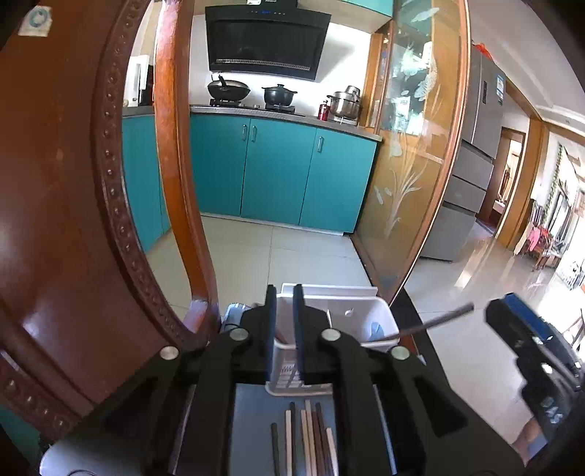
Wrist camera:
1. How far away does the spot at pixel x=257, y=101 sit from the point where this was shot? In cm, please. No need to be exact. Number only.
161
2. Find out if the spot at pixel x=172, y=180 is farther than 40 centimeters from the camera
no
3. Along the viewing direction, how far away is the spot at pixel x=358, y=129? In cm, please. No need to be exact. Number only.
129
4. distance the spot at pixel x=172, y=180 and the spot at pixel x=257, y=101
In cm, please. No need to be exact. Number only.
174
